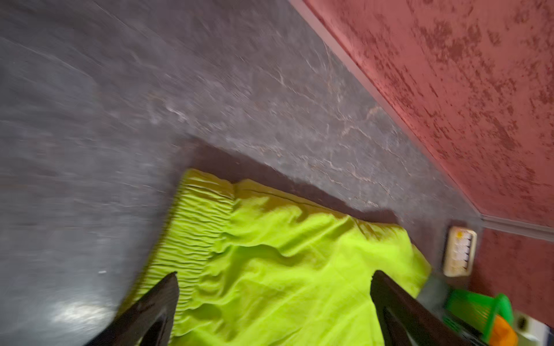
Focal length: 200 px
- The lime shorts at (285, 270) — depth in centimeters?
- 24.8 cm
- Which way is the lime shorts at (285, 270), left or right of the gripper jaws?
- right
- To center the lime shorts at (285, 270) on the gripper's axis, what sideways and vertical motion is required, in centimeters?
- right 1.5 cm / down 12.8 cm
